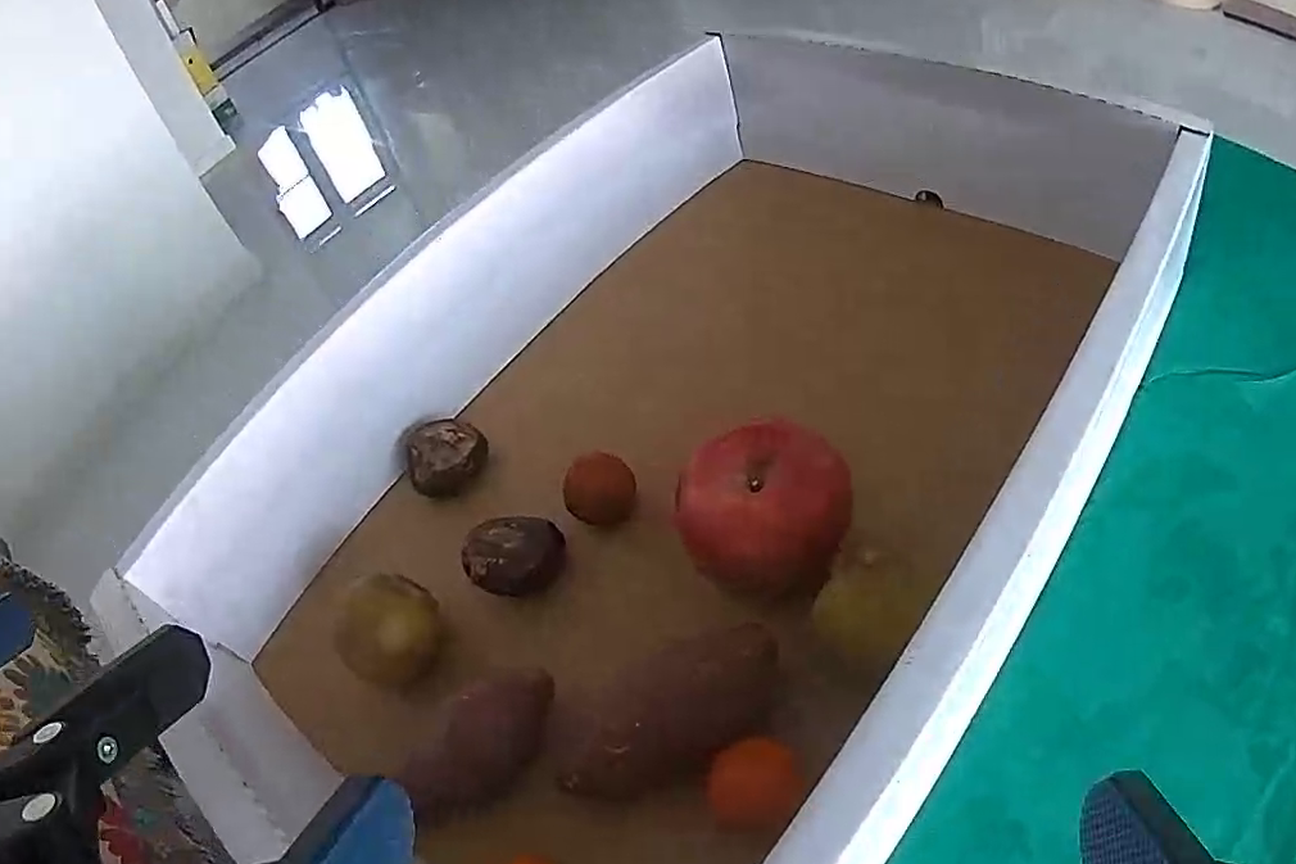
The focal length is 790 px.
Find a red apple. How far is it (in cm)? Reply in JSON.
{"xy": [762, 503], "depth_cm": 28.1}
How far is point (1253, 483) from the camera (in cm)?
30.7
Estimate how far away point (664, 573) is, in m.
0.335
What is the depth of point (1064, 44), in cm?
160.7
